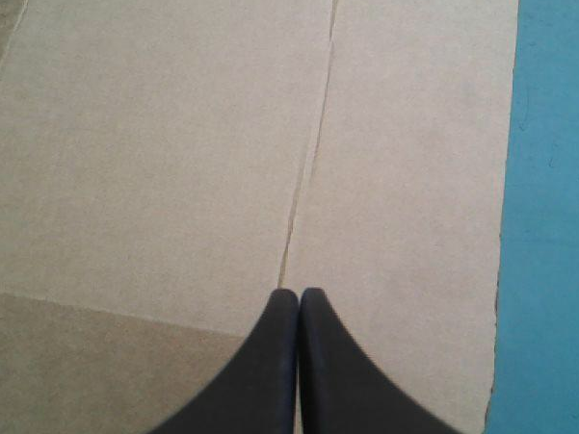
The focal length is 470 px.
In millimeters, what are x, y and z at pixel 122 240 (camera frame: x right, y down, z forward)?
(-83, 11, 240)

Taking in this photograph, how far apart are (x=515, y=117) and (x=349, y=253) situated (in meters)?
0.112

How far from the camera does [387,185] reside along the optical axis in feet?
0.792

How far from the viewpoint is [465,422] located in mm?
212

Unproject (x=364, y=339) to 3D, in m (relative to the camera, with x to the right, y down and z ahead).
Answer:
(0.035, 0.057, 0.224)

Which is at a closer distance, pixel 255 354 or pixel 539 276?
pixel 255 354

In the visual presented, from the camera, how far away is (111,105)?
10.20 inches

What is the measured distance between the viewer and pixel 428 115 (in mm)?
249

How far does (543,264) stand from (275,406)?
0.196 m

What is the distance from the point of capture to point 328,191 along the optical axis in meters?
0.243

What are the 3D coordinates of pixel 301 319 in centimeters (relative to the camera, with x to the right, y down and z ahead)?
(0.2, 2.2, 10.2)

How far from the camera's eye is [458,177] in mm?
240

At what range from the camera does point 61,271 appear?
23.9 centimetres

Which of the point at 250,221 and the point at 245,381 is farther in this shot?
the point at 250,221

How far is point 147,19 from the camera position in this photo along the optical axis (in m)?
0.274

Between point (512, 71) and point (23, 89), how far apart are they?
268mm

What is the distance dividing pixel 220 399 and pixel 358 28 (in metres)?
0.240

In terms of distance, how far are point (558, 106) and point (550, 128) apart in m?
0.013

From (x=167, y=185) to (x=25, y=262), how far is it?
0.080 m

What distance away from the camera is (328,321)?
10.0 centimetres
